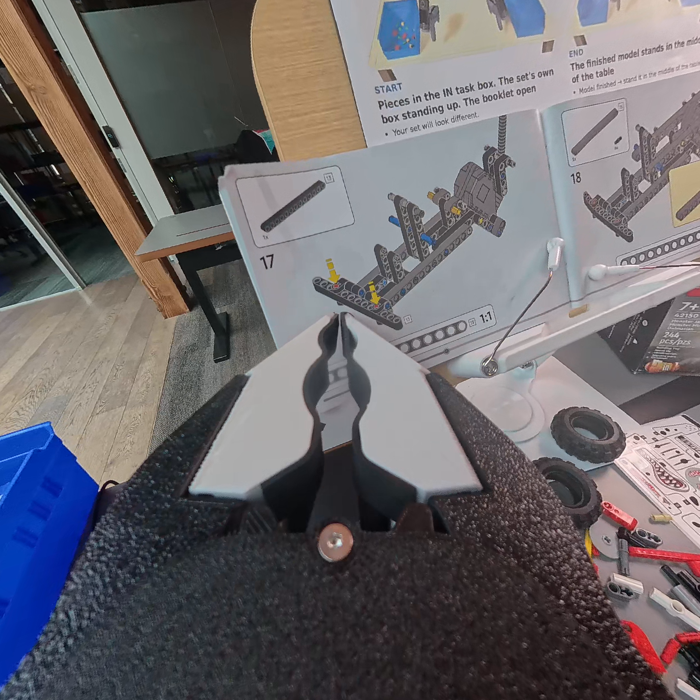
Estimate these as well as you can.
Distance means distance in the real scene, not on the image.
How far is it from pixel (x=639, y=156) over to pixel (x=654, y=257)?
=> About 70 mm.
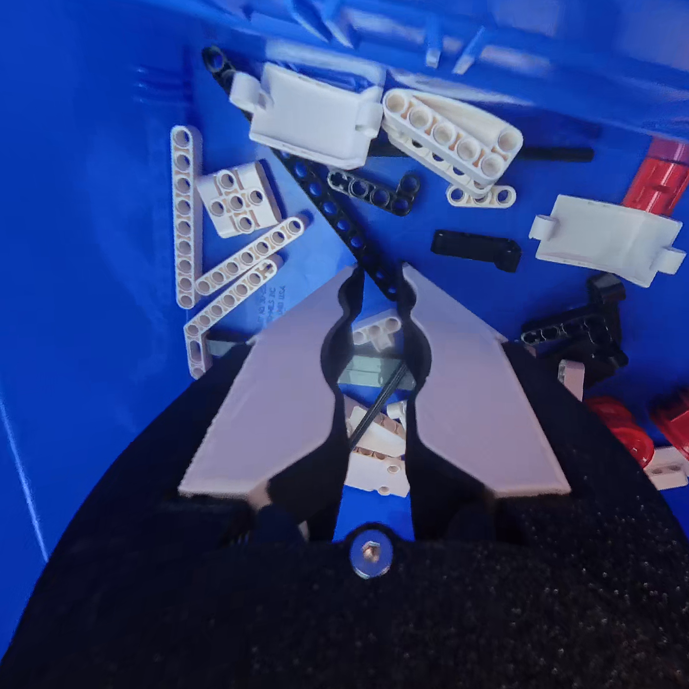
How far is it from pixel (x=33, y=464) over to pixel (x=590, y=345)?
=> About 200 mm.
